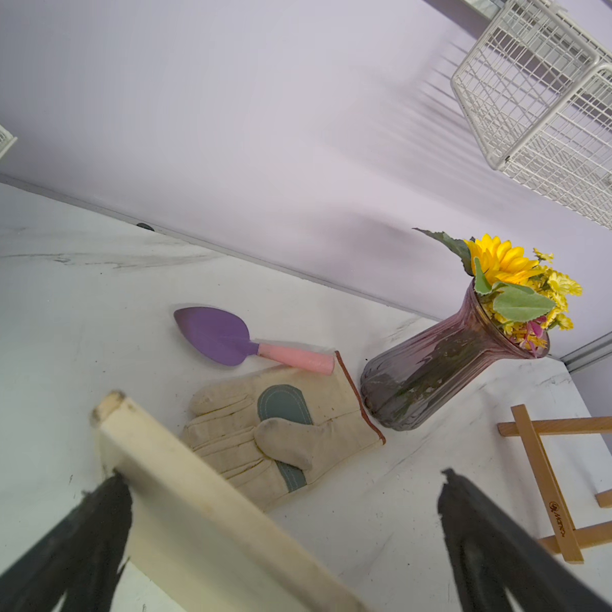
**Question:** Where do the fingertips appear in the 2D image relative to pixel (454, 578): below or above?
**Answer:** above

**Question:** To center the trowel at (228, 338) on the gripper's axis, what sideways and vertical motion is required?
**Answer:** left: 8.1 centimetres, down: 14.9 centimetres

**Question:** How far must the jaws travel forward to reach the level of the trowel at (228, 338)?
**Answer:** 30.8 centimetres

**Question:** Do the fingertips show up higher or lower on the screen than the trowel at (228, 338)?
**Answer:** lower

